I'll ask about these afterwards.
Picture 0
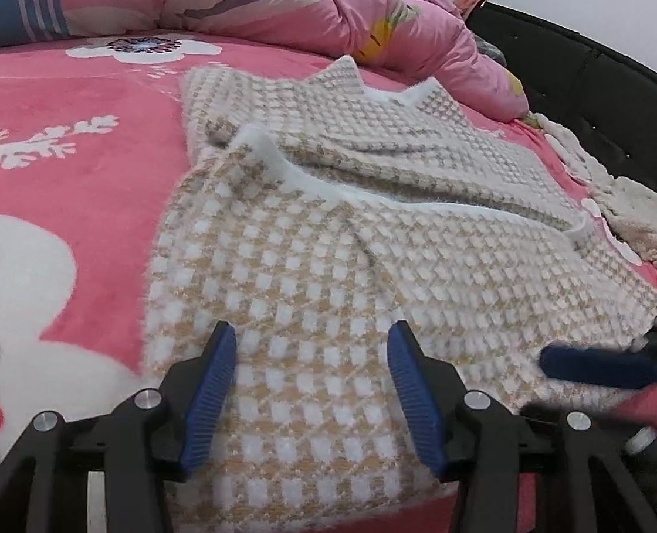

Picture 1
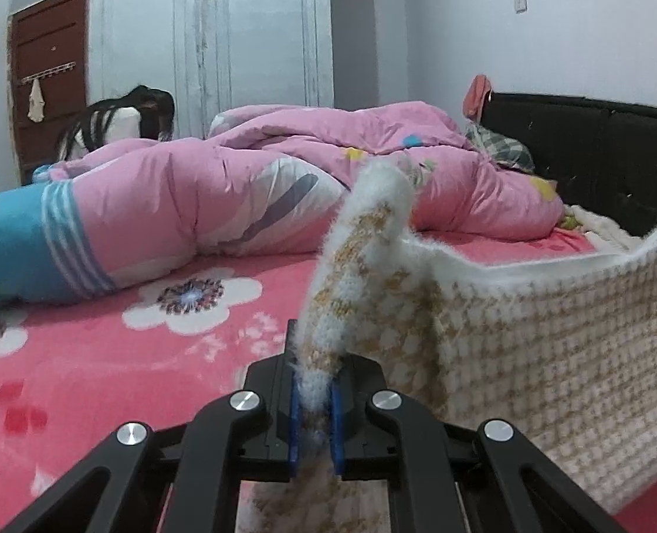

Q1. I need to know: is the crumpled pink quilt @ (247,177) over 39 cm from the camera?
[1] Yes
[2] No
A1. 1

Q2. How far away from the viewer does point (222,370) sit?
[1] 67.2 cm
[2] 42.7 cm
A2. 2

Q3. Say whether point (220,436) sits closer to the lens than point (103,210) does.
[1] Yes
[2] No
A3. 1

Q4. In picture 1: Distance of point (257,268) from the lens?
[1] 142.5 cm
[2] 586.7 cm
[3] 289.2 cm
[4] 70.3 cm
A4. 4

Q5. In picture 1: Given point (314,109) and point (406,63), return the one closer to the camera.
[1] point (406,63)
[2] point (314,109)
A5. 2

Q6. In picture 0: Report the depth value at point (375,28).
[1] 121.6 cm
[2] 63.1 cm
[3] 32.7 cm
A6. 2

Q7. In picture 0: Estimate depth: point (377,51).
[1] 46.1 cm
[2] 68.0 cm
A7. 2

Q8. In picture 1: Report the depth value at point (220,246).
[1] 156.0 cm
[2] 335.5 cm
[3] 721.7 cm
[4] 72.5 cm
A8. 4

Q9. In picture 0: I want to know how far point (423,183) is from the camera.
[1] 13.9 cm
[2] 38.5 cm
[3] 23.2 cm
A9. 3

